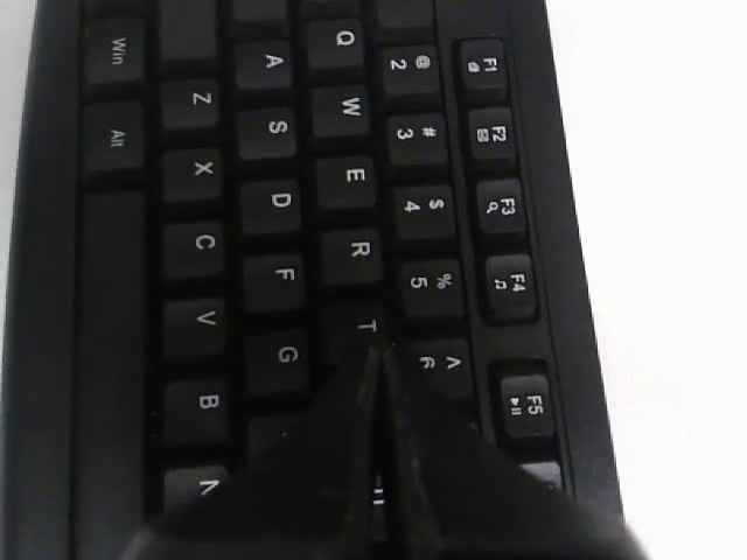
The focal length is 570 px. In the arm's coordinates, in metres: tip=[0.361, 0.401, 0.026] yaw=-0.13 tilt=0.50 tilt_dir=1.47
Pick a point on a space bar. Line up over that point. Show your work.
Space bar: pixel (107, 487)
Going straight down, the gripper lands at: (379, 411)
Offset right in the picture ≈ -0.061 m
Offset up in the picture ≈ -0.017 m
Picture right, in the arm's axes = (cos(yaw), sin(yaw)) = (cos(-0.13), sin(-0.13)) = (0.992, -0.130)
Picture up, in the arm's axes = (-sin(yaw), cos(yaw)) = (0.130, 0.992)
Move = offset right × picture right + offset up × picture up = -0.061 × (0.992, -0.130) + (-0.017) × (0.130, 0.992) = (-0.063, -0.009) m
Goal = tip + move = (0.361, 0.401) + (-0.063, -0.009) = (0.298, 0.392) m
Distance to move = √((-0.063)² + (-0.009)²) = 0.064 m
Lined up before moving (within 0.02 m)? 0.064 ≥ 0.02, so no
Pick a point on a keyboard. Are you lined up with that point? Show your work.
Keyboard: pixel (269, 186)
Going straight down, the gripper lands at: (379, 411)
Offset right in the picture ≈ -0.028 m
Offset up in the picture ≈ 0.053 m
Picture right, in the arm's axes = (cos(yaw), sin(yaw)) = (cos(-0.13), sin(-0.13)) = (0.992, -0.130)
Picture up, in the arm's axes = (-sin(yaw), cos(yaw)) = (0.130, 0.992)
Move = offset right × picture right + offset up × picture up = -0.028 × (0.992, -0.130) + 0.053 × (0.130, 0.992) = (-0.021, 0.056) m
Goal = tip + move = (0.361, 0.401) + (-0.021, 0.056) = (0.340, 0.457) m
Distance to move = √((-0.021)² + 0.056²) = 0.060 m
Lined up (within 0.02 m)? 0.060 ≥ 0.02, so no
